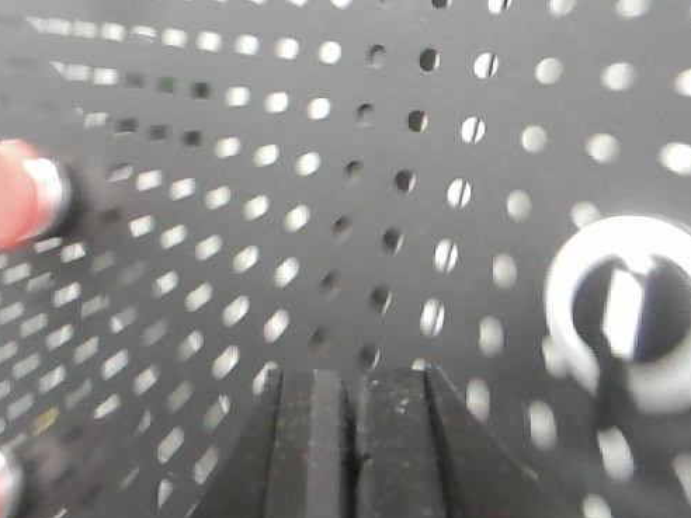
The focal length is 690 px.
(1) What distance is the spot at (125, 122) from the camera at?
Solution: 24.0 cm.
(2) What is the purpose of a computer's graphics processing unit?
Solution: It performs many calculations in parallel, chiefly to render images and video.
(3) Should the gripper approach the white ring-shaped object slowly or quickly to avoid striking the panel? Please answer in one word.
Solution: Slowly
(4) hey which is further back, the spot at (474, 153) or the point at (648, 306)
Solution: The spot at (474, 153).
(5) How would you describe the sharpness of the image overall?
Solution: The image is soft overall, with the objects near the left and right edges noticeably blurred.
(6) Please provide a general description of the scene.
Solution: A dark panel with rows of light-coloured holes fills most of the view. A blurred red object appears at the left and a white ring-shaped object at the right. Dark, speckled gripper fingers extend into the frame from the bottom.
